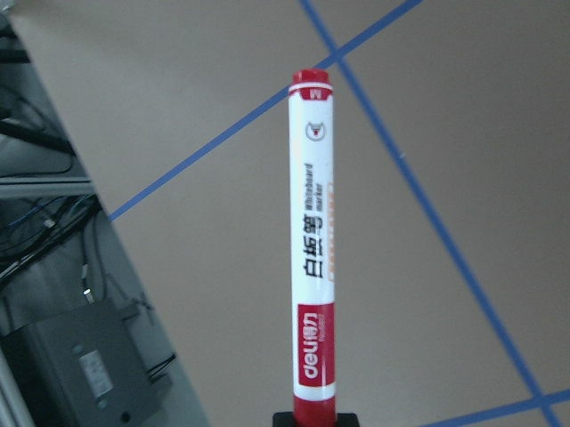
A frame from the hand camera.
Where along the depth axis is the point at column 320, row 97, counting from the camera? [cm] Return JSON. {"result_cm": 12.6}
Where along the depth axis is the point at column 163, row 226, counting from the camera? [cm] Return JSON. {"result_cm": 56.3}
Where along the depth axis is the point at column 552, row 220, counting from the camera? [cm] Return JSON. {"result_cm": 37.5}
Where along the depth axis is the point at column 162, row 195, counting from the camera? [cm] Return JSON. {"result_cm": 55.7}
